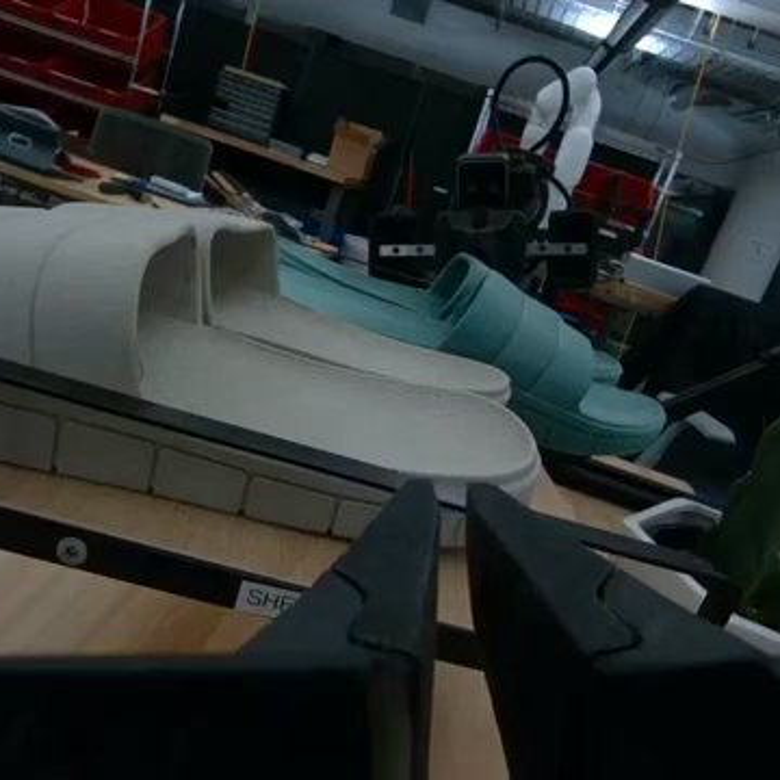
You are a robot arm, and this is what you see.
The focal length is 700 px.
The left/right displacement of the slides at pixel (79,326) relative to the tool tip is 9 cm left.
